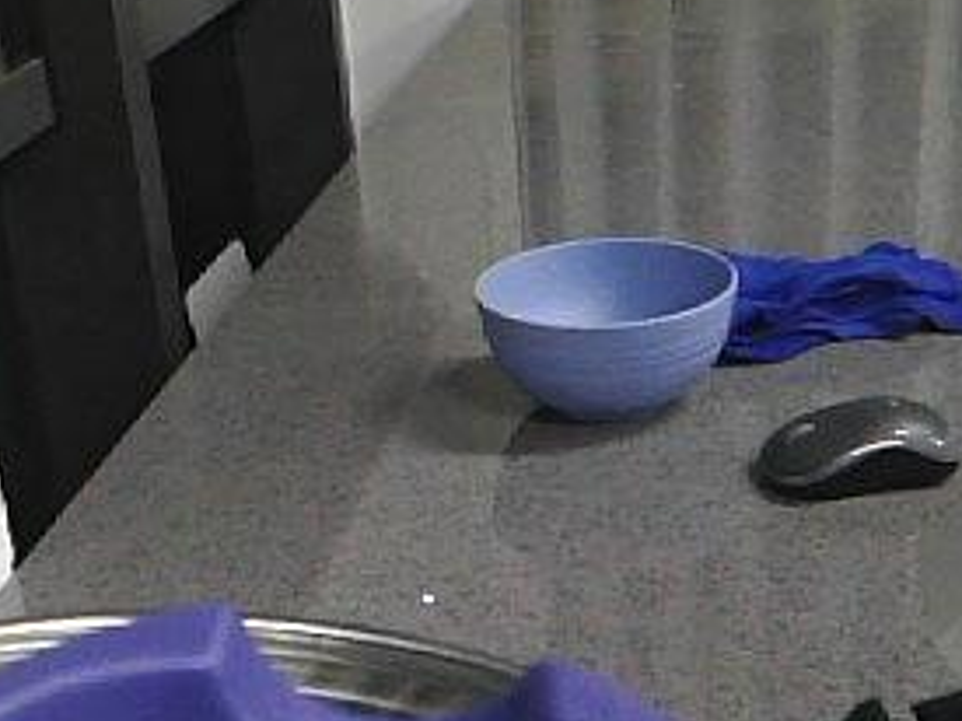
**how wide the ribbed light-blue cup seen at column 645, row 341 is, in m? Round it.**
0.13 metres

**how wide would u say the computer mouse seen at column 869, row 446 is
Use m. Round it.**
0.05 metres

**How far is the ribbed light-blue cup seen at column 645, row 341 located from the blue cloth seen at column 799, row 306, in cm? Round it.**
17 centimetres

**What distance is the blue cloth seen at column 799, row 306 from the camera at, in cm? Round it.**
102 centimetres

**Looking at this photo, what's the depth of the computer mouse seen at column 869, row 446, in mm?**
829 millimetres

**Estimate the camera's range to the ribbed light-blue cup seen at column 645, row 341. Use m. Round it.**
0.90 metres

